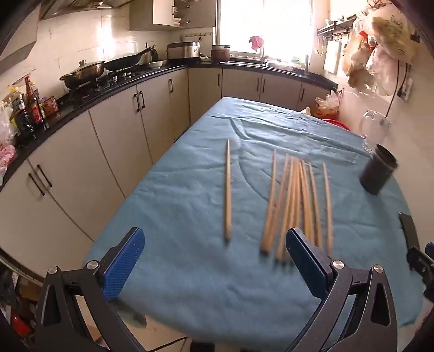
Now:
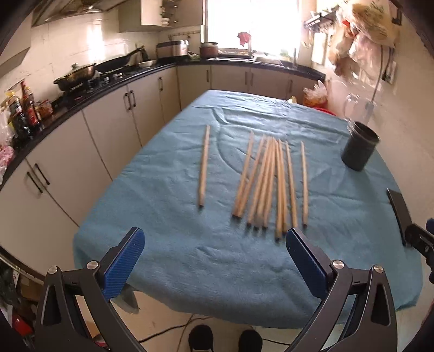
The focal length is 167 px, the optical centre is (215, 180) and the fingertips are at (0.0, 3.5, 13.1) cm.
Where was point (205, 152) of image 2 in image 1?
[228, 173]
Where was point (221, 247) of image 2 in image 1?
[250, 286]
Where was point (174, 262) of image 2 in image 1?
[201, 302]
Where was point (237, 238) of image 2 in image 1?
[266, 275]
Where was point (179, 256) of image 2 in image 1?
[206, 295]
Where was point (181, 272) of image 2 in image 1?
[209, 313]
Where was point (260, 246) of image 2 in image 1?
[288, 283]
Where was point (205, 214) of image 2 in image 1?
[232, 249]
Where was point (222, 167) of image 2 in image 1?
[247, 192]
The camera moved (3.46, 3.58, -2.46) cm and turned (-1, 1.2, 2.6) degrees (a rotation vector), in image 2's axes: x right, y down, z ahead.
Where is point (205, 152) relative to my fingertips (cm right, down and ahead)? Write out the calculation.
In image 1: (228, 173)
Lens distortion: small
Corrected for the turn = (228, 173) rotated by (1, -1.2, -2.6) degrees = (224, 170)
Parallax in x = 224 - 205 = 19 px
Pixels from centre = 224 - 215 = 9 px
Depth = (focal length * move right - pixels from centre * move ahead) / parallax = (167 * 3.46 - 9 * (-2.46)) / 19 = (577.82 - (-22.14)) / 19 = 599.96 / 19 = 31.6 cm
Right of the camera = (x - centre x) * depth / focal length = (205 - 215) * 31.6 / 167 = -1.9 cm
Down from the camera = (y - centre y) * depth / focal length = (152 - 180) * 31.6 / 167 = -5.3 cm
From the fingertips = (right, down, depth) - fingertips = (-1.9, -5.3, 31.6) - (0.0, 3.5, 13.1) = (-1.9, -8.8, 18.5) cm
If I closed now, would that point be between the fingertips? no
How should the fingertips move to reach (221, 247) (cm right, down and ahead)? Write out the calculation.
In image 1: (250, 286)
Lens distortion: too large to triangulate
Estimated depth ~ 18.7 cm
Right of the camera ~ 0.7 cm
Down from the camera ~ 8.0 cm
From the fingertips = (right, down, depth) - fingertips = (0.7, 8.0, 18.7) - (0.0, 3.5, 13.1) = (0.7, 4.5, 5.6) cm
If I closed now, would that point be between the fingertips? no
